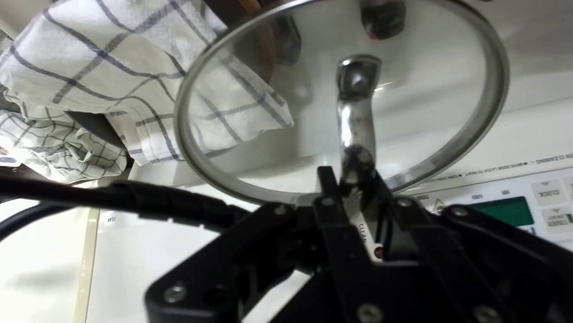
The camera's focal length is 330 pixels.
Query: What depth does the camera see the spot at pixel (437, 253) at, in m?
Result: It's roughly 0.095 m from the lens.
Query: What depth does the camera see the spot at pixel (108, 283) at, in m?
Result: It's roughly 0.326 m from the lens.
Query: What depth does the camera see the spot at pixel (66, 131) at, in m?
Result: It's roughly 0.714 m from the lens.
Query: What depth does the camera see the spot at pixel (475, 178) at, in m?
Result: It's roughly 0.278 m from the lens.
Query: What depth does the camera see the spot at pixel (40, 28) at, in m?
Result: It's roughly 0.199 m from the lens.
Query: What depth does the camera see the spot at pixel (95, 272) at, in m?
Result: It's roughly 0.334 m from the lens.
